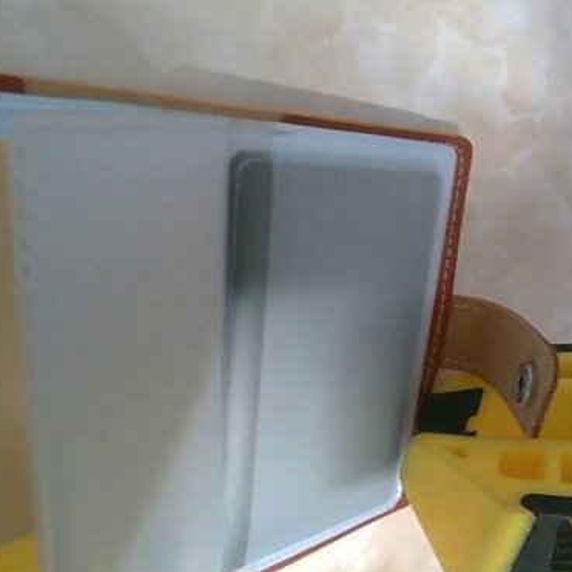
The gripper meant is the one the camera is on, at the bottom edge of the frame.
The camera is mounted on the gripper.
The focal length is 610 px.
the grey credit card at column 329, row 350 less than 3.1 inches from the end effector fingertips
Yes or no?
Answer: Yes
